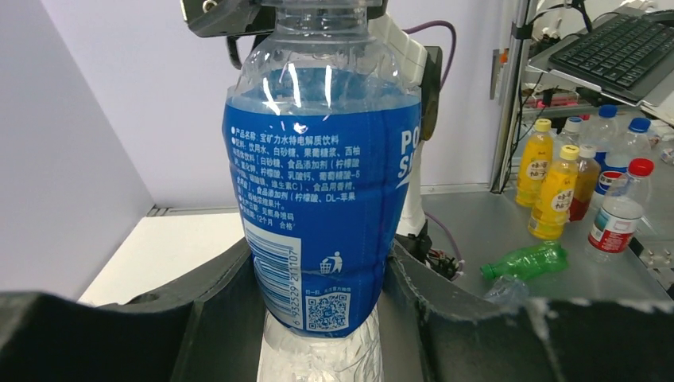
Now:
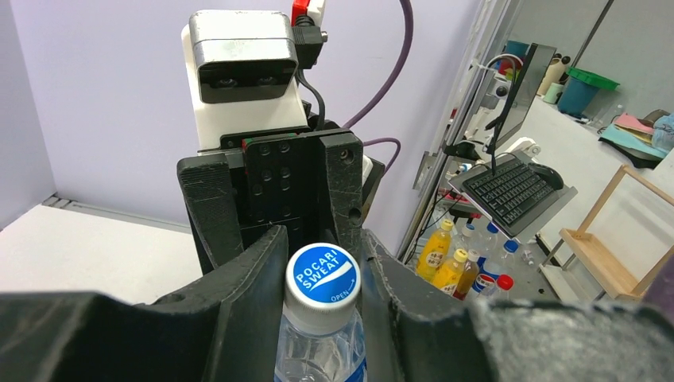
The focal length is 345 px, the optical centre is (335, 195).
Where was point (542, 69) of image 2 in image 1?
out of view
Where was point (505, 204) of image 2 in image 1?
[616, 67]
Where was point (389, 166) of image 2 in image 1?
[455, 81]
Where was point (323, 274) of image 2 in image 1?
moved
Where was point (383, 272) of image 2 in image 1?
on the gripper
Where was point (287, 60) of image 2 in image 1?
moved
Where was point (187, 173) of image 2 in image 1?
moved
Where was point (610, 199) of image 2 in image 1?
out of view
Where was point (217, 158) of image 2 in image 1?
moved
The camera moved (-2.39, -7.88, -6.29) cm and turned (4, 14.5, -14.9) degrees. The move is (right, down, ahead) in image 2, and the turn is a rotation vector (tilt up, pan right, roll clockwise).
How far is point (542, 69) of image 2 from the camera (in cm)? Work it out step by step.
Same point in image 1: out of view, so can't triangulate
Depth by eye: about 71.7 cm
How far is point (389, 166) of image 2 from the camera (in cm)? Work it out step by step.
Same point in image 1: (455, 81)
Lens distortion: small
With the camera's turn undone = (455, 81) rotated by (-4, -14.5, 14.9) degrees = (383, 134)
Disparity in y = 134 - 166 = -32 px
Pixels from centre = 134 - 195 = -61 px
Depth = (focal length * move down - pixels from centre * move ahead) / disparity = (345 * (-7.88) - (-61) * (-6.29)) / (-32) = (-2718.6 - 383.69) / (-32) = -3102.29 / (-32) = 96.9 cm
